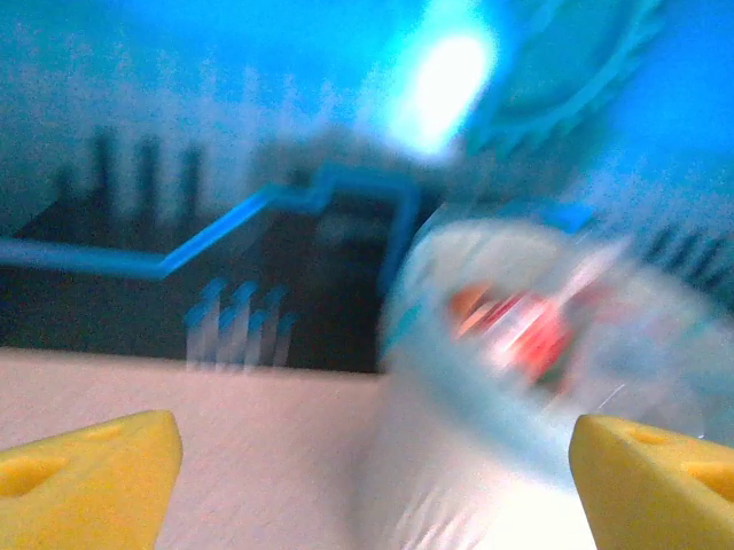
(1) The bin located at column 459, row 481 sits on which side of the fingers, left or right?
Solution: right
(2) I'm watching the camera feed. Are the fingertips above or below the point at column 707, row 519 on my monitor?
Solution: above
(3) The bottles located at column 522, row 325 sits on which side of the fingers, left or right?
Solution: right
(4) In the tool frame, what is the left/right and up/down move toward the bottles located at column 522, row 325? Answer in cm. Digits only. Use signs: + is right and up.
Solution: [11.0, -11.1]
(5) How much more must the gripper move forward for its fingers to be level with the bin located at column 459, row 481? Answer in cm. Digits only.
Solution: 12.7
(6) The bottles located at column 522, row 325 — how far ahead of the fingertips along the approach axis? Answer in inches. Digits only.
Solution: 8.3
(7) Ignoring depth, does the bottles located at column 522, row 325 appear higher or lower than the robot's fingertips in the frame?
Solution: higher
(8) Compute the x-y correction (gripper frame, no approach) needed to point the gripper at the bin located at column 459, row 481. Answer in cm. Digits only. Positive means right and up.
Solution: [5.6, -17.5]
